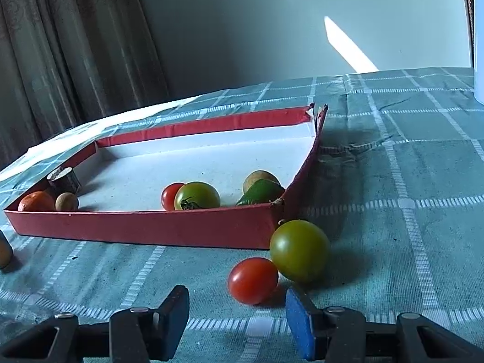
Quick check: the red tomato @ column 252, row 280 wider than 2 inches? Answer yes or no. no
